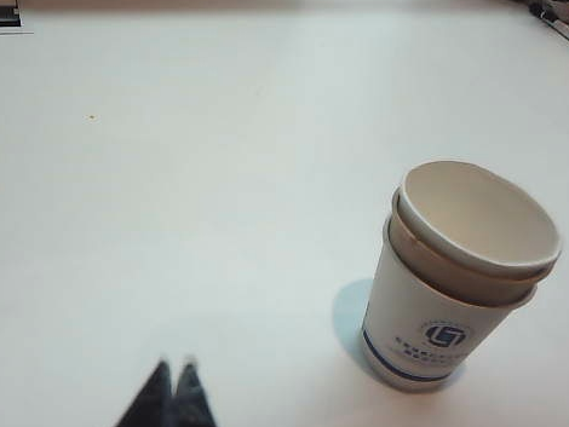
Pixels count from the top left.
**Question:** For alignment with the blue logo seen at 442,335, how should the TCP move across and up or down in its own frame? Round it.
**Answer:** right 11 cm and down 12 cm

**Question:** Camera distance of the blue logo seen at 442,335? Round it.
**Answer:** 27 cm

